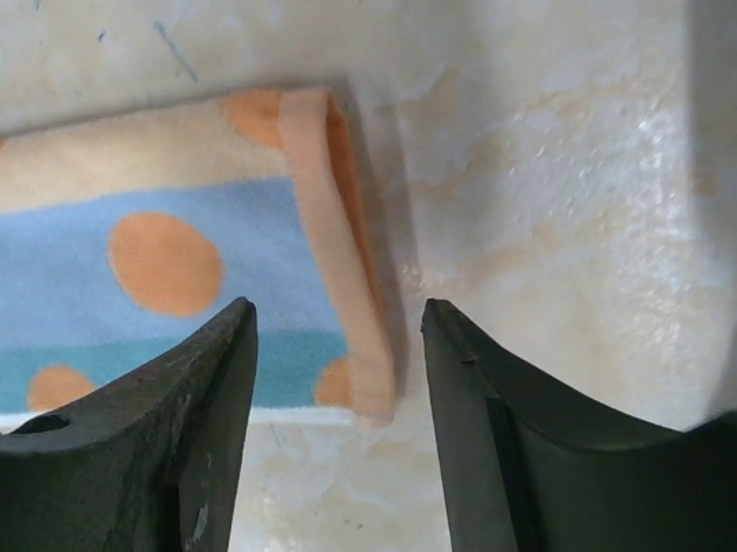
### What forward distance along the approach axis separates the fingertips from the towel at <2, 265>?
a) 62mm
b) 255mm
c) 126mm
a

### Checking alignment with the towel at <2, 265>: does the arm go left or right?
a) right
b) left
b

